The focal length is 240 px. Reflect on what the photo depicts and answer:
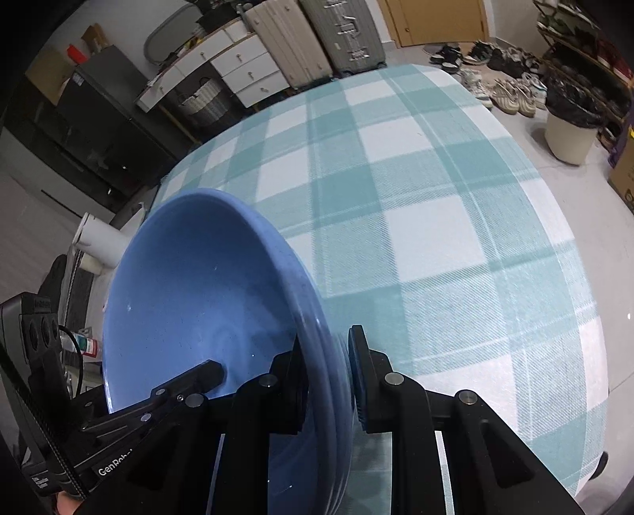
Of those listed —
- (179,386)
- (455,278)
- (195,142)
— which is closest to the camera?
(179,386)

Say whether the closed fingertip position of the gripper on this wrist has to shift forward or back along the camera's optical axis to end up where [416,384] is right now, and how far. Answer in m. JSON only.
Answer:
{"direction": "back", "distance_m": 0.057}

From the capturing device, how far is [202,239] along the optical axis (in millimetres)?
124

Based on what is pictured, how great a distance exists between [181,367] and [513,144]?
0.392 meters

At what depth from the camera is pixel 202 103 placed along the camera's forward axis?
1.198m

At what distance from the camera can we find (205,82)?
125.5cm

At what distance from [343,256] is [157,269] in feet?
0.503

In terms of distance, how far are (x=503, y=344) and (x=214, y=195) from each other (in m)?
0.205

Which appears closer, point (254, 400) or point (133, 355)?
point (254, 400)

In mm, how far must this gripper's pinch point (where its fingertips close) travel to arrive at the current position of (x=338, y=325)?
69

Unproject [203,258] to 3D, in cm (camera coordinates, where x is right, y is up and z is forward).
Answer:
(-7.5, 1.0, 13.3)

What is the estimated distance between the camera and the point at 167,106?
124.1 cm

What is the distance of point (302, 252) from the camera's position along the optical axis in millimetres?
238

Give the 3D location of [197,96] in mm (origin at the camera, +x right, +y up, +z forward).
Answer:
(-883, 1201, 1129)

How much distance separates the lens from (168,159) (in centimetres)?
153.8

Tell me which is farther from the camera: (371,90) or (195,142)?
(195,142)

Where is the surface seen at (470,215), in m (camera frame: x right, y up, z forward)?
(0.127, 0.053, 0.186)

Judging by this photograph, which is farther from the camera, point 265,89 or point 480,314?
point 265,89

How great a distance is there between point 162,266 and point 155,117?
2098 mm

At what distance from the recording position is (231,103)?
1365 millimetres

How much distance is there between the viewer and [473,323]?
6.16 inches

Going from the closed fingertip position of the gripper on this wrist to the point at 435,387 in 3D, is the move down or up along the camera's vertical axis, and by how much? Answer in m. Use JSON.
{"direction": "down", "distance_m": 0.045}

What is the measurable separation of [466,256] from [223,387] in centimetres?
21.4

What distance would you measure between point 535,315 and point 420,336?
0.324 feet

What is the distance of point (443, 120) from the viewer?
0.777 feet

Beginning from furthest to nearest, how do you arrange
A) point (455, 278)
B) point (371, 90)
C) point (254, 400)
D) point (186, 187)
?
point (186, 187) → point (371, 90) → point (455, 278) → point (254, 400)

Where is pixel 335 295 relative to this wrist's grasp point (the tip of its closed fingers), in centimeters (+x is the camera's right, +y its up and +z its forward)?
(0.5, 1.9, 7.9)
